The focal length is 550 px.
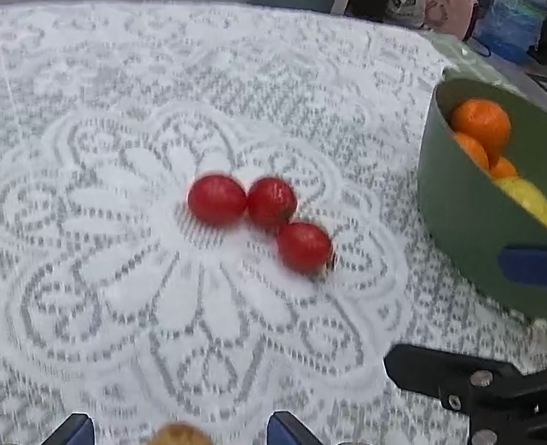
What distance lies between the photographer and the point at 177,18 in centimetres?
51.9

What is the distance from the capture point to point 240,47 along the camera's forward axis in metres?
0.50

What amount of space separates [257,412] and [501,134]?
0.892 ft

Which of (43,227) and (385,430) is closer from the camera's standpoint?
(385,430)

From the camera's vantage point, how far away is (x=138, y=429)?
0.21 metres

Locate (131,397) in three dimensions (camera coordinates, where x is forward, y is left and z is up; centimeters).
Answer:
(21.8, 6.0, -7.4)

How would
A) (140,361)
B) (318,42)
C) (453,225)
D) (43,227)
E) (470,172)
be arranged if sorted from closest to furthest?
(140,361) < (43,227) < (470,172) < (453,225) < (318,42)

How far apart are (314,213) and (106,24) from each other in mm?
285

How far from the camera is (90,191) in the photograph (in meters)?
0.30

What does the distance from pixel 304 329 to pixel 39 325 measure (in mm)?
131

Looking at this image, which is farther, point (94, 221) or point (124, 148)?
point (124, 148)

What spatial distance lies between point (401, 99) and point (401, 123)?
0.05 metres

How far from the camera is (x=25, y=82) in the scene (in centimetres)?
37.1

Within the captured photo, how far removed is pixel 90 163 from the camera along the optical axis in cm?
32.0

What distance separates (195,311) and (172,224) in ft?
0.19

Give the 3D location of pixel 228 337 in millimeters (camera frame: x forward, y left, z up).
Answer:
(256, 21, -55)

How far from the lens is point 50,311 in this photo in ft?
0.78

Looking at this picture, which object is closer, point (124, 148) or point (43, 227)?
point (43, 227)

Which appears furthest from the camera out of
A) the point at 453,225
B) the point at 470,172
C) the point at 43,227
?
the point at 453,225

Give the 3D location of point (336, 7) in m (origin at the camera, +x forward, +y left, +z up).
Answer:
(1.867, -0.247, 0.778)

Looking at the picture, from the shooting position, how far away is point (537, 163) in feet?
1.40

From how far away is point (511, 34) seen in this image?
2249 millimetres

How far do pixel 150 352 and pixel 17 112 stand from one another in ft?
0.68
